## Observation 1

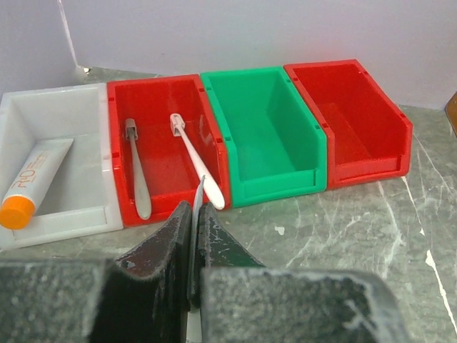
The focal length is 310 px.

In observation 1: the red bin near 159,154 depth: 42 cm
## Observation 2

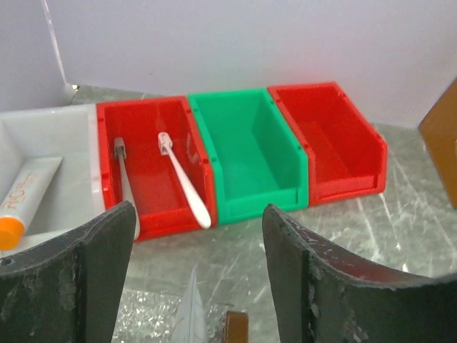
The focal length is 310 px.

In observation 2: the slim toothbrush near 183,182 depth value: 37 cm
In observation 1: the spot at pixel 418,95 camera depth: 53 cm
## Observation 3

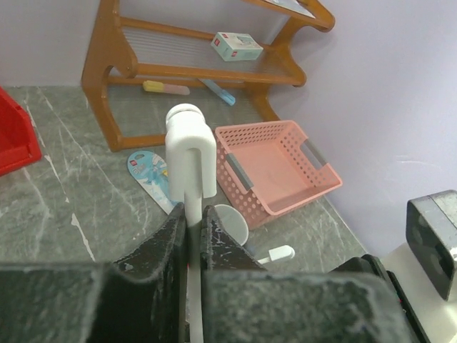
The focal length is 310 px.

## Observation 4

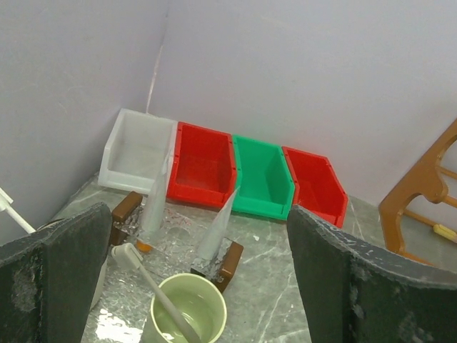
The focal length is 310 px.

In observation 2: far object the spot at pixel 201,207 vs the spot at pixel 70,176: the spot at pixel 70,176
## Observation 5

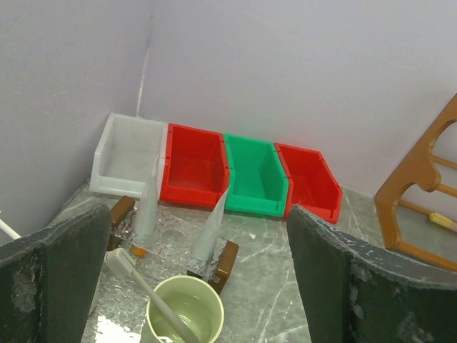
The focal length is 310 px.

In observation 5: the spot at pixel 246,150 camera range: 70 cm
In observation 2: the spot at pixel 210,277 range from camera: 35 cm
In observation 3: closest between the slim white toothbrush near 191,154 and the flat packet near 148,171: the slim white toothbrush
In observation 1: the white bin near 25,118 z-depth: 37 cm
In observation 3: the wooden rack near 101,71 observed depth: 53 cm
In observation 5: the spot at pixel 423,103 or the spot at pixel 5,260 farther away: the spot at pixel 423,103
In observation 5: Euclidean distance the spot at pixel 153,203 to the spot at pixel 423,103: 60 cm
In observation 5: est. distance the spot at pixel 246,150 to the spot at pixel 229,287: 32 cm
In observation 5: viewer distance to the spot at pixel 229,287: 48 cm
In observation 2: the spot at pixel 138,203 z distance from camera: 39 cm
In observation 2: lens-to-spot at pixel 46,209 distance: 36 cm
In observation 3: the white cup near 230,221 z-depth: 47 cm
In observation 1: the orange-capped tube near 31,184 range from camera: 30 cm
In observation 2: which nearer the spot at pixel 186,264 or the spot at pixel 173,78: the spot at pixel 186,264
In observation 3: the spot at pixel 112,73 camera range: 63 cm
